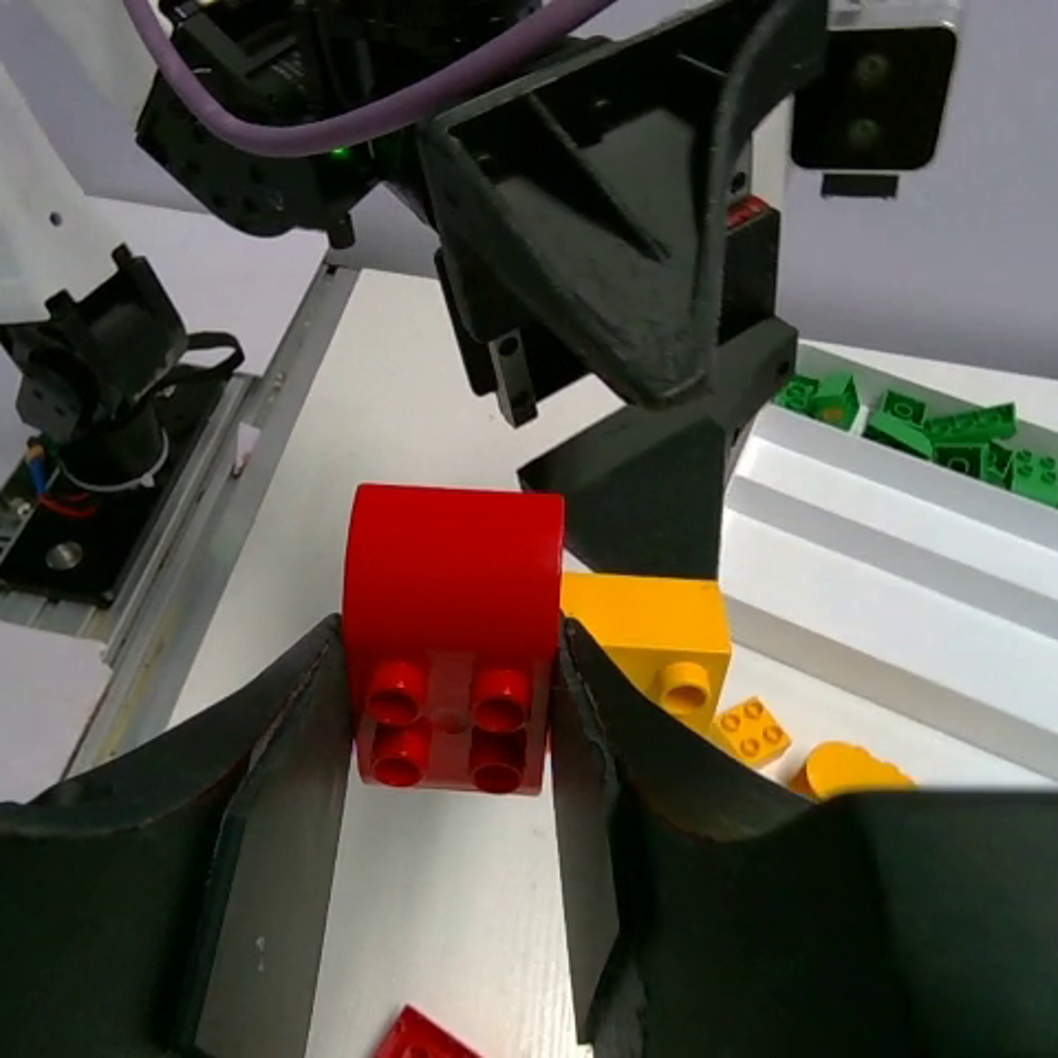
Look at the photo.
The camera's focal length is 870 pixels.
In a camera frame with z pointing forward, is the z-offset from the yellow lego @ <750, 737> to the red lego @ <452, 583> negative or positive?
negative
If this photo were turned upside down, would the red lego @ <452, 583> show up to the right or left of the yellow lego @ <750, 737>?
right
Suppose the red lego @ <452, 583> was accidentally set down in the yellow lego @ <750, 737>'s spot. To return it, should it go left or right in this view?
left
For which would a laser rangefinder at the camera measure a longer light flight time: the yellow lego @ <750, 737> or the red lego @ <452, 583>?
the yellow lego
